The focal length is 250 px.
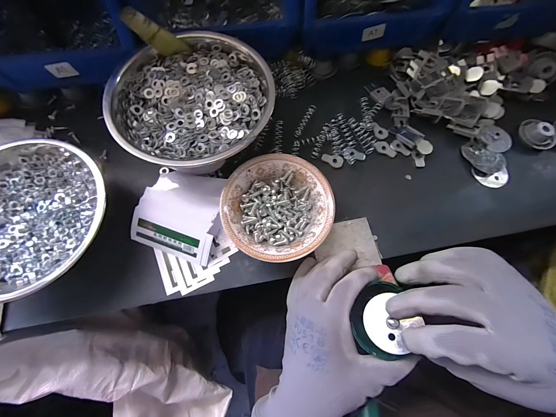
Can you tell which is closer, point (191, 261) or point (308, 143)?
point (191, 261)

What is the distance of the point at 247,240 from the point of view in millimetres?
267

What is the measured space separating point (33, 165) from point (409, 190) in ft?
1.509

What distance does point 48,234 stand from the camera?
26.8 centimetres

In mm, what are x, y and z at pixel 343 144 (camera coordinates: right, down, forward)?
(90, -88, 340)

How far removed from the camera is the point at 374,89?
373 millimetres

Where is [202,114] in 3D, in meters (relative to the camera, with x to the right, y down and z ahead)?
(-0.088, -0.110, 0.291)

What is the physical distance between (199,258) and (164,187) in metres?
0.100

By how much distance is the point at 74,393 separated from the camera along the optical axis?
335mm

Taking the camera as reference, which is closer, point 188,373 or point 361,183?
point 361,183

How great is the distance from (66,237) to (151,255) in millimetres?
87

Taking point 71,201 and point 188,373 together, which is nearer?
point 71,201

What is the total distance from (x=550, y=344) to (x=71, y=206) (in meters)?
0.425

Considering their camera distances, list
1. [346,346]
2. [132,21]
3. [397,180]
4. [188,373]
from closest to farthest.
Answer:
[346,346], [132,21], [397,180], [188,373]

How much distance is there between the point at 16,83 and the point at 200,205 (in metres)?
0.292

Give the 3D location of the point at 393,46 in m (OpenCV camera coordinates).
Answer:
(0.170, -0.238, 0.367)

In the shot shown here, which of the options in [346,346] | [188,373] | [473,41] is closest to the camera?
[346,346]

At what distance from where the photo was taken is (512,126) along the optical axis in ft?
1.151

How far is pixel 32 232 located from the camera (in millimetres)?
270

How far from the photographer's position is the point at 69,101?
0.356 meters

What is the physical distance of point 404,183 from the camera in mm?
331

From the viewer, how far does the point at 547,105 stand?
366 mm

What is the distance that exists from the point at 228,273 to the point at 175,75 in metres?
0.248
